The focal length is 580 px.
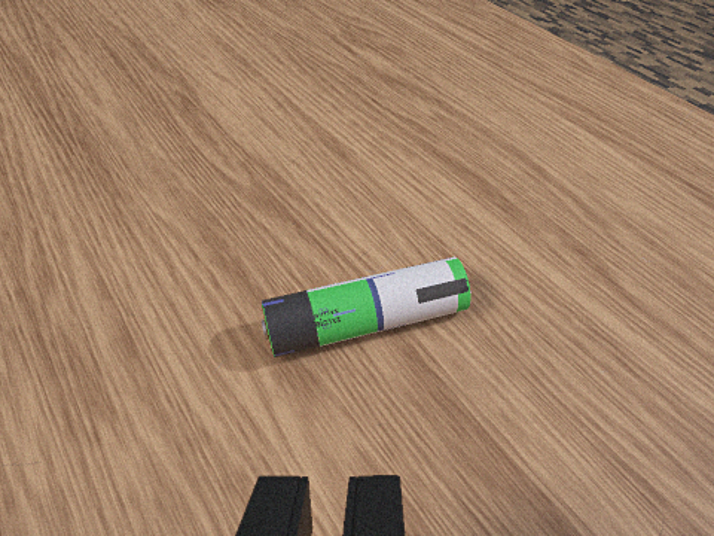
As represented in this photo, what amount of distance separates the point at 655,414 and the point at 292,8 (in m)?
0.319

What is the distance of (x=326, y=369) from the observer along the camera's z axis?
0.595ft

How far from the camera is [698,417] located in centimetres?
16.4

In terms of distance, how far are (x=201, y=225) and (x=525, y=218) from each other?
12.8cm

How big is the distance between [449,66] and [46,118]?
0.670 feet

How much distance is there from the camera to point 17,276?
214 mm

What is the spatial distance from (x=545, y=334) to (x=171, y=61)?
0.823 ft

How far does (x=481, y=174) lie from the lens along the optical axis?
0.247 meters

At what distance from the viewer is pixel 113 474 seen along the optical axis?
161mm

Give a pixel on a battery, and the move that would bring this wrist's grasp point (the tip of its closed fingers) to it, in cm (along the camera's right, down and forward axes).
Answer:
(365, 305), offset (0.7, -2.8, 8.0)

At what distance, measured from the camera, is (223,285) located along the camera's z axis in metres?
0.208

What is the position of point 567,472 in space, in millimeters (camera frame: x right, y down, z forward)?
(58, 56, 155)

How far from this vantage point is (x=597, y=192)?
236mm

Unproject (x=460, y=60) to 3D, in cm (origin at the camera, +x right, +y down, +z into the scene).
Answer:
(5.8, -11.6, 31.8)

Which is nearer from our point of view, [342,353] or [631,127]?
[342,353]

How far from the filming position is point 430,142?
26.5cm
